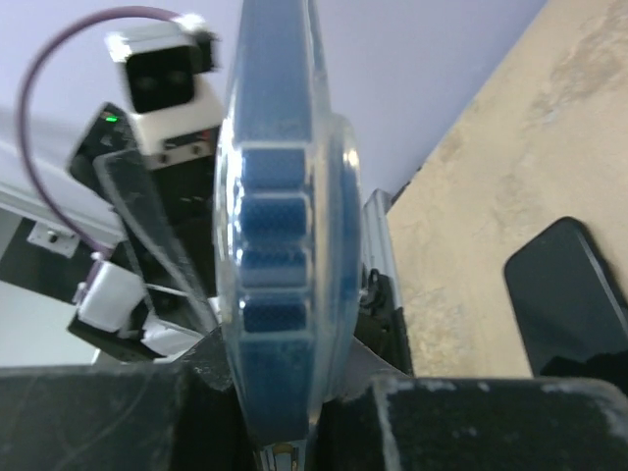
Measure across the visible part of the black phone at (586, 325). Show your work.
Actual span ≈ 7.5 cm
Edge pixels: (528, 357), (627, 304)
Apparent span = √((627 − 528)² + (357 − 304)²) = 112 px
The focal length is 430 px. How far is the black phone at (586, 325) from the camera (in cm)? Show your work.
Distance = focal length × actual span / apparent span = 430 × 7.5 / 112 = 28.8 cm
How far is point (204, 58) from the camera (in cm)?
24.3
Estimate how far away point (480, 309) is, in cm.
39.4
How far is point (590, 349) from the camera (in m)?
0.27
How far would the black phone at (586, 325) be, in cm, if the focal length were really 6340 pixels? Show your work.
Distance = focal length × actual span / apparent span = 6340 × 7.5 / 112 = 424.6 cm
